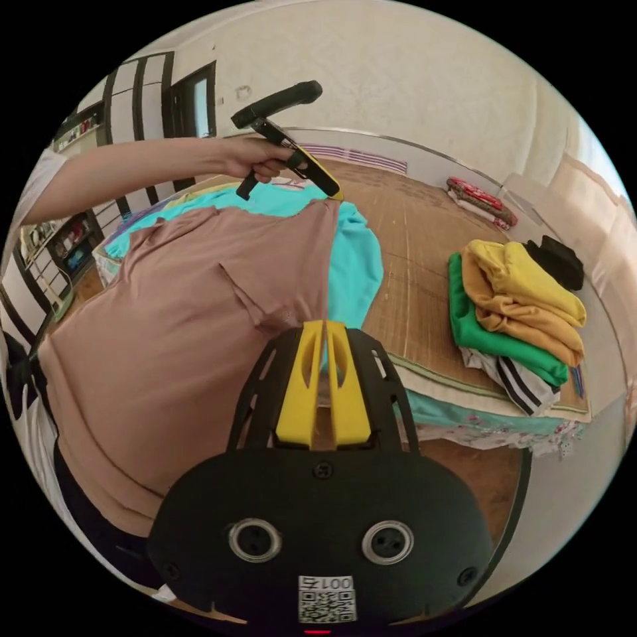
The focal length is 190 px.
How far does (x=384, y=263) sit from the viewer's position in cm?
37.0

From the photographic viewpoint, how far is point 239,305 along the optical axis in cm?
23.1

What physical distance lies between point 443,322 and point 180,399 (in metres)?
0.410

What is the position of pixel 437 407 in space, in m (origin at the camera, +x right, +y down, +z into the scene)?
(0.176, 0.125, 0.231)

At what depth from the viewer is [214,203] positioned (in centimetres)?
46.0

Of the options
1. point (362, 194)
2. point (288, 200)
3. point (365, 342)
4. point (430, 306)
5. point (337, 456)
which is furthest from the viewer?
point (362, 194)

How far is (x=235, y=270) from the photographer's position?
24.7 centimetres

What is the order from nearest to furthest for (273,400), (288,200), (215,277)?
(273,400)
(215,277)
(288,200)

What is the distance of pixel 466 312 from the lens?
9.66 inches

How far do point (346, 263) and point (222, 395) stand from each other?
10.63 inches

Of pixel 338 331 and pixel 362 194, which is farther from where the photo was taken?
pixel 362 194

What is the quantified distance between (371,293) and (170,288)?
1.070 feet

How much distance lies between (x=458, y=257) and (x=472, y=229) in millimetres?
627

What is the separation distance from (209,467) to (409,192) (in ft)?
4.419

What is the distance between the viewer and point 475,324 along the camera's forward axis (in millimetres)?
215

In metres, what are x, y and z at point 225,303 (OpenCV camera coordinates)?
(-0.127, -0.027, 0.230)

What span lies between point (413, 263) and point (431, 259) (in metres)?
0.082

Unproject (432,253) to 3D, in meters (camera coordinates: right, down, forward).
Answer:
(0.312, -0.194, 0.440)

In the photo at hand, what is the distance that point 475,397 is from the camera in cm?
22.1

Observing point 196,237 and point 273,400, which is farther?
point 196,237

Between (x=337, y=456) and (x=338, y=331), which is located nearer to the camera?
(x=337, y=456)

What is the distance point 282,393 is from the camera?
72 mm

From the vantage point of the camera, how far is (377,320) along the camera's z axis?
0.275m
